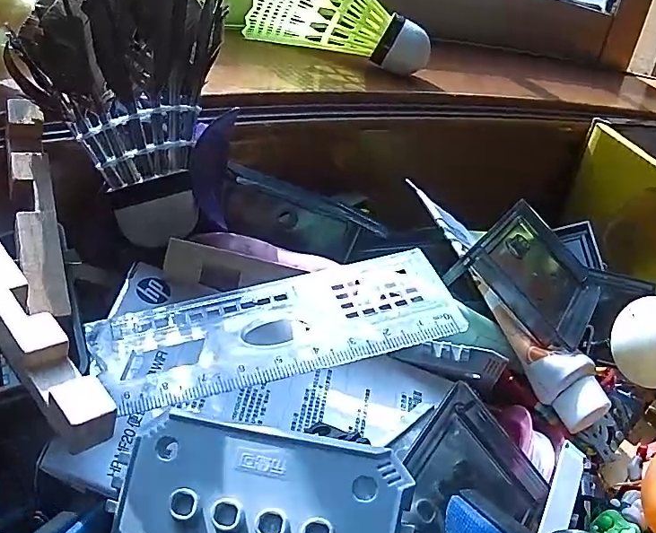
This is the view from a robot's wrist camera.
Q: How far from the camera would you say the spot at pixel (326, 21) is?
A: 29.1cm.
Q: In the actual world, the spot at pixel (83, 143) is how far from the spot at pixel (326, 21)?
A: 14.6cm.
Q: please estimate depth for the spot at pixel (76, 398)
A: 13.0cm.
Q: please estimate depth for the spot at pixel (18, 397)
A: 14.2cm.
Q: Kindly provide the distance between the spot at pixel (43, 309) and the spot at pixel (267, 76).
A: 15.0cm.
